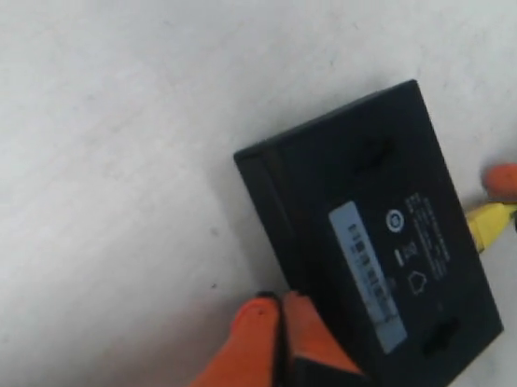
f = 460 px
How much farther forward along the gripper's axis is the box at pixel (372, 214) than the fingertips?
The box at pixel (372, 214) is 0.4in ahead.
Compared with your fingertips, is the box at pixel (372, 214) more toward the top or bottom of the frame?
The box at pixel (372, 214) is nearer the top of the frame than the fingertips.
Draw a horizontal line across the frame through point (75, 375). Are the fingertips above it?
Yes.
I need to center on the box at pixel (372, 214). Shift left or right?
Right, no doubt.
